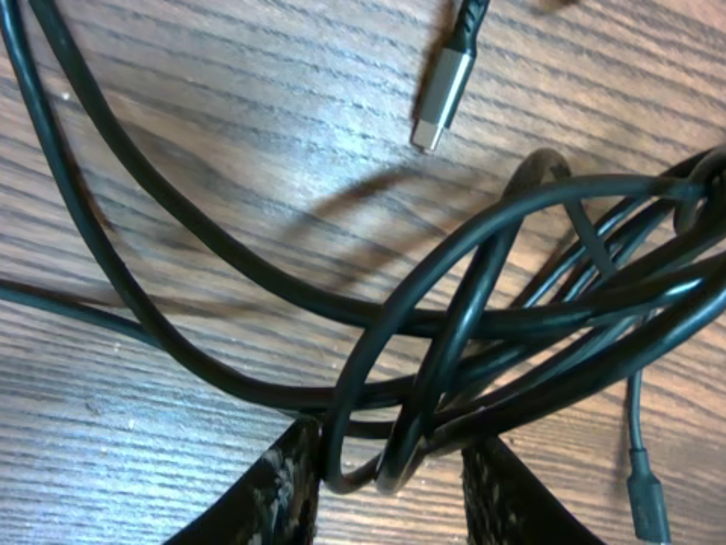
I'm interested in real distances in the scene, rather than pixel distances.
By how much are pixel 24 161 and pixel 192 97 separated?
1.68 inches

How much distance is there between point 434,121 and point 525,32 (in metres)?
0.042

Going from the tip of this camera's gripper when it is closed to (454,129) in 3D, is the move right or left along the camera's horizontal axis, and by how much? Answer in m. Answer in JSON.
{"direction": "right", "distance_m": 0.022}

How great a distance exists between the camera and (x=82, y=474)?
14.2 cm

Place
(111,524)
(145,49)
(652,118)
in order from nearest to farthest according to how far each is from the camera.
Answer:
(145,49) < (111,524) < (652,118)

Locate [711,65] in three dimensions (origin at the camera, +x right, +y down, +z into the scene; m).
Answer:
(0.128, -0.076, 0.170)

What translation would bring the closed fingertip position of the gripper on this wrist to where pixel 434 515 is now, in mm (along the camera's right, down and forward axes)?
(20, 54, 80)

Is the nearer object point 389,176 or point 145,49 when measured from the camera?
point 145,49

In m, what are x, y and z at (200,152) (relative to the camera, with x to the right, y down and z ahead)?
(-0.043, -0.032, 0.134)

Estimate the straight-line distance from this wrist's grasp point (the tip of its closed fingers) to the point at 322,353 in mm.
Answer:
61

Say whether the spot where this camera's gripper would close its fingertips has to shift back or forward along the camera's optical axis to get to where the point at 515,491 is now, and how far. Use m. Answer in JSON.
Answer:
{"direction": "back", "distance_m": 0.030}

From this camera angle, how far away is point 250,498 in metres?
0.064

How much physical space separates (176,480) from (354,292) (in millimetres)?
77

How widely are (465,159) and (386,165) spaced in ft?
0.085

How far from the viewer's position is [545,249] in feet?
0.545

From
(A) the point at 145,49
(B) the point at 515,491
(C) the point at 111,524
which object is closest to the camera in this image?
(B) the point at 515,491

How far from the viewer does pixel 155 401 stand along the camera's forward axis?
0.143 meters

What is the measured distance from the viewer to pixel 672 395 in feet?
0.637

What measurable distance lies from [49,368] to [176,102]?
78 mm

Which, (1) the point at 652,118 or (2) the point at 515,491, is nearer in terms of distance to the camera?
(2) the point at 515,491

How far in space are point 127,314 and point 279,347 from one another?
0.137 ft

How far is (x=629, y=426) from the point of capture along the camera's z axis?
0.623 feet

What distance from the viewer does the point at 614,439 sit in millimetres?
190

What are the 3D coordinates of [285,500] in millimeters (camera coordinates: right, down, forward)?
(-11, 32, 69)

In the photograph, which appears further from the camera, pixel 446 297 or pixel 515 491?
pixel 446 297

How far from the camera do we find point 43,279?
13.1 centimetres

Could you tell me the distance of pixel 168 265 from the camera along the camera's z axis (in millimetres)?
137
